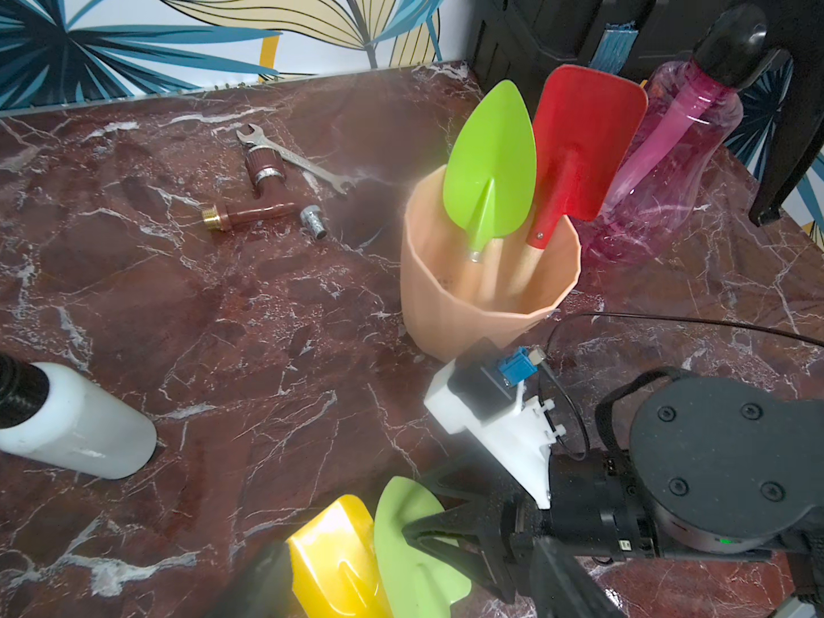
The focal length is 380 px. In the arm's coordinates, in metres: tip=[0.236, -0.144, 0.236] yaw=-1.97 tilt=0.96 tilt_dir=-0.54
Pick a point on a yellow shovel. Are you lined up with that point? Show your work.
Yellow shovel: pixel (336, 574)
Where the gripper would land if lowered straight down: (353, 553)
Error right in the image ≈ -0.011 m
Error up in the image ≈ -0.012 m
Image right, in the arm's axes = (cos(yaw), sin(yaw)) = (cos(-1.97), sin(-1.97)) = (-0.389, -0.921)
Image up, in the arm's axes = (-sin(yaw), cos(yaw)) = (0.921, -0.389)
Move = error right × image right + error up × image up = -0.011 × (-0.389, -0.921) + (-0.012) × (0.921, -0.389) = (-0.007, 0.015) m
Goal = tip + move = (0.236, -0.144) + (-0.007, 0.015) = (0.229, -0.129) m
Length of the move = √((-0.007)² + 0.015²) = 0.017 m
Lined up (within 0.02 m)? 0.017 < 0.02, so yes
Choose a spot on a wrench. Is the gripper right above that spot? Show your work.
Wrench: pixel (291, 157)
Where the gripper would land if lowered straight down: (353, 553)
Error right in the image ≈ -0.094 m
Error up in the image ≈ 0.377 m
Image right, in the arm's axes = (cos(yaw), sin(yaw)) = (cos(-1.97), sin(-1.97)) = (-0.389, -0.921)
Image up, in the arm's axes = (-sin(yaw), cos(yaw)) = (0.921, -0.389)
Move = error right × image right + error up × image up = -0.094 × (-0.389, -0.921) + 0.377 × (0.921, -0.389) = (0.384, -0.060) m
Goal = tip + move = (0.236, -0.144) + (0.384, -0.060) = (0.620, -0.204) m
Length of the move = √(0.384² + (-0.060)²) = 0.389 m
Lined up (within 0.02 m)? 0.389 ≥ 0.02, so no
